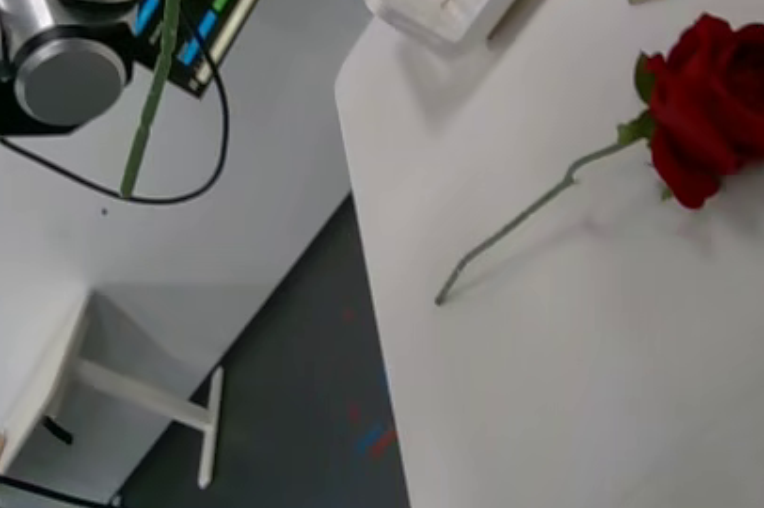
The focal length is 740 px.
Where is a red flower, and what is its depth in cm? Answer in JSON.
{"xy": [716, 102], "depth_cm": 34.0}
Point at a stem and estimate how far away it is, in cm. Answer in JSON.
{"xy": [458, 269], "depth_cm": 56.0}
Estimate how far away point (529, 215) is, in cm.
52.4
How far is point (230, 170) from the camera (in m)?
2.874
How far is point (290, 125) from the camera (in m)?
2.794
